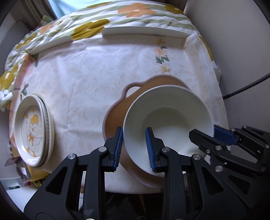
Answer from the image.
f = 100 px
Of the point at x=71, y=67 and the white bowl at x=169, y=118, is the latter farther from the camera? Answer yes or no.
no
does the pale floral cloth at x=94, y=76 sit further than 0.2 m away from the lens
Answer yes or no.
yes
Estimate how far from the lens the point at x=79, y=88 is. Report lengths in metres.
approx. 0.231 m
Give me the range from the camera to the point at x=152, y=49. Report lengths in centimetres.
approx. 27.0 cm
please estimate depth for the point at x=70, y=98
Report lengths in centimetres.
approx. 22.2 cm
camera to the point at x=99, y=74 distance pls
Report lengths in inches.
approx. 9.6 in
